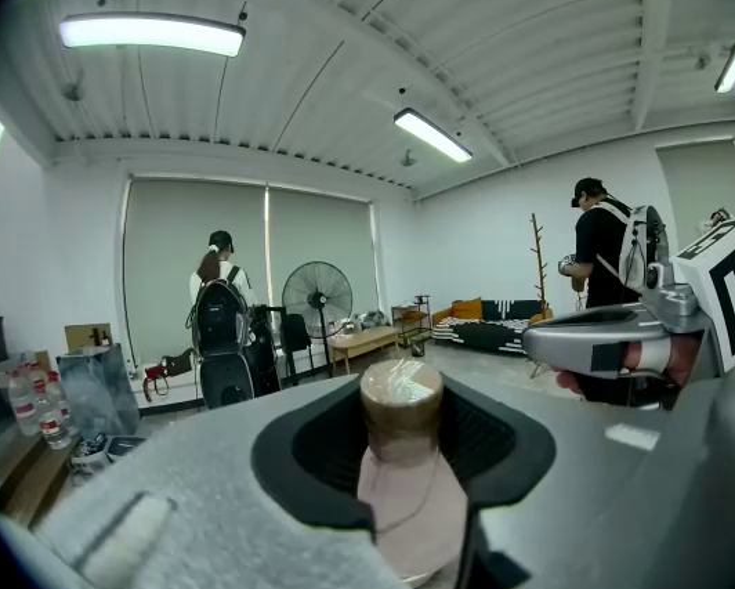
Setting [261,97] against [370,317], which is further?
[370,317]

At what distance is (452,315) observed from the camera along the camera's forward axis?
339.2 centimetres

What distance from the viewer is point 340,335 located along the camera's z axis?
2985 millimetres

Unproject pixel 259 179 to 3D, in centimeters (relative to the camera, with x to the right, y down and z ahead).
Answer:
(-138.3, -139.0, 226.6)

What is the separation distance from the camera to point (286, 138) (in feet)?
6.56

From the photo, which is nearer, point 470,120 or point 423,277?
point 470,120

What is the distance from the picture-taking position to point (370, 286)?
3.53m

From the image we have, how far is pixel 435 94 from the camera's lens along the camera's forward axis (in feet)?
4.11

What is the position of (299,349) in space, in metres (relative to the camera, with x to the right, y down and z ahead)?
(-0.867, 0.693, 2.613)

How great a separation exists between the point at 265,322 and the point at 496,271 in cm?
314.2

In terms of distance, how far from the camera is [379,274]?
11.574 ft

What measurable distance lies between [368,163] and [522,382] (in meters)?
3.39

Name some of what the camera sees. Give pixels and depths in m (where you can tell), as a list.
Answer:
- small pale pink container (408, 503)
- standing fan (315, 300): 2.120 m
- brown lid (402, 394)

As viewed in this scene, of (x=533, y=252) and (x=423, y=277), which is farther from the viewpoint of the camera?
(x=423, y=277)

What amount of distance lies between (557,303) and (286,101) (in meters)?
3.94

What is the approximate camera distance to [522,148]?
2.02 metres

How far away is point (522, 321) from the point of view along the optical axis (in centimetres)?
238.1

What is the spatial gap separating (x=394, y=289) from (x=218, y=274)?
2.73 m
